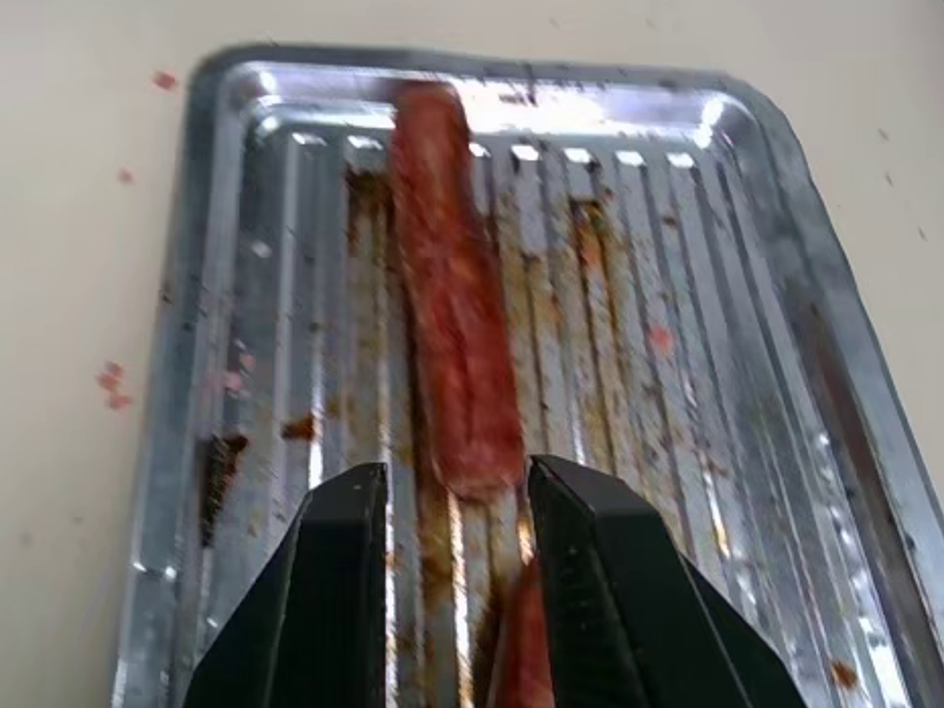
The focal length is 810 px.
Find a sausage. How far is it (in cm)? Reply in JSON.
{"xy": [445, 258], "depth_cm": 15.4}
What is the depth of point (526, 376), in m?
0.17
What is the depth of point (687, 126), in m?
0.20
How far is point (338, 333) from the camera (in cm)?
16.5
